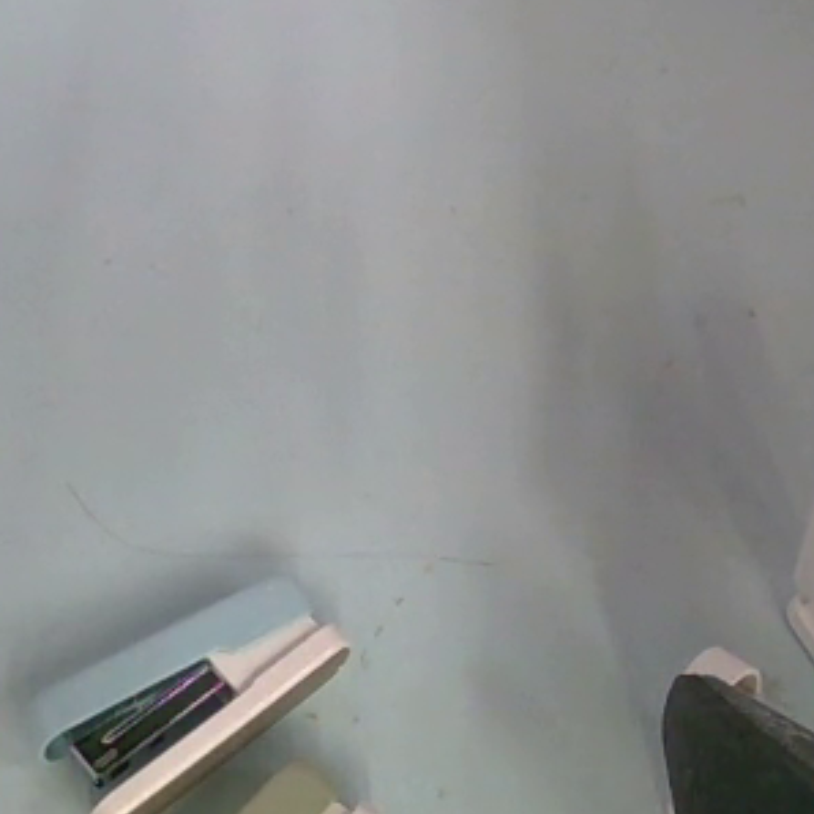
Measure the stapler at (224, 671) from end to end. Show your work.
Real span ≈ 9.1 cm
Edges: (82, 766), (312, 613)
Span in pixels = sqrt((312 - 82)^2 + (766 - 613)^2) = 276 px
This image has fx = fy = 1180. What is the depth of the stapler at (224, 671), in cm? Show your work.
Depth = focal length * real span / span in pixels = 1180 * 9.1 / 276 = 38.9 cm
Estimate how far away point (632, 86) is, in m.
0.60
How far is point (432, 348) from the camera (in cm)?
49.6
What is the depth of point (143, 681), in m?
0.38
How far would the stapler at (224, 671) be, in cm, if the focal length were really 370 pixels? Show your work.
Depth = focal length * real span / span in pixels = 370 * 9.1 / 276 = 12.2 cm
